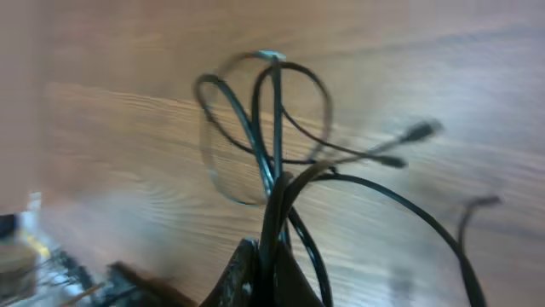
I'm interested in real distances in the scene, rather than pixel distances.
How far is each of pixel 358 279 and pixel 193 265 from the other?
0.288 meters

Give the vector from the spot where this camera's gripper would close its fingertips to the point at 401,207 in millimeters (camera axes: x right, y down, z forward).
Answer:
(153, 30, 225)

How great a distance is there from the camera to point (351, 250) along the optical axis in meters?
0.349

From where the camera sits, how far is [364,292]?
0.341 m

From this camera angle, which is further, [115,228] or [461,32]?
[115,228]

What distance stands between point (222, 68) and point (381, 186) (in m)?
0.299

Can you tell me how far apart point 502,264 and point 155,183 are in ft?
1.740

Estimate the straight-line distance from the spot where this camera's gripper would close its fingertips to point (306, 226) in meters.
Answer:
0.297

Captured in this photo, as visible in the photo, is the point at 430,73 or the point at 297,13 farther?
the point at 297,13

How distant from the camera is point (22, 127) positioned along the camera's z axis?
0.746 metres

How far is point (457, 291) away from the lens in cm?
29.3

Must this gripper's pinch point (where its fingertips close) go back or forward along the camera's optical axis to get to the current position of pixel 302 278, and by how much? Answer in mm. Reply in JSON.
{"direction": "back", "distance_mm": 27}

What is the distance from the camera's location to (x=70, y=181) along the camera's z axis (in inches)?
27.94

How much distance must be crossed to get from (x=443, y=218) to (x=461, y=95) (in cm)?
13.4

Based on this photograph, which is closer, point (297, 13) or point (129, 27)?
point (297, 13)

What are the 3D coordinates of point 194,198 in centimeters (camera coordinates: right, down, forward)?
(-13.3, 8.1, 48.6)

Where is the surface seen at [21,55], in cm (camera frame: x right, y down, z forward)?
(-65.1, -25.4, 71.9)

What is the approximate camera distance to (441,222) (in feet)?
0.983

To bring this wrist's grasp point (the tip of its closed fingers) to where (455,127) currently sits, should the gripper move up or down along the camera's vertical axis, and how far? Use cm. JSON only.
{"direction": "up", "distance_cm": 6.1}

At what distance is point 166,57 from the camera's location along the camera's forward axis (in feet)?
1.699

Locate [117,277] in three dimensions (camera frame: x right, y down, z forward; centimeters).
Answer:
(-31.6, 26.0, 56.8)

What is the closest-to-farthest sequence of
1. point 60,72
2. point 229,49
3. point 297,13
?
point 297,13 → point 229,49 → point 60,72

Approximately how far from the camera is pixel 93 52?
64.6cm

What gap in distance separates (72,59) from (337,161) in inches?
28.39

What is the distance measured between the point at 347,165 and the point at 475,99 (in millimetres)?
151

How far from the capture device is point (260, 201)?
417 mm

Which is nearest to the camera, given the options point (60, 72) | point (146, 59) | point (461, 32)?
point (461, 32)
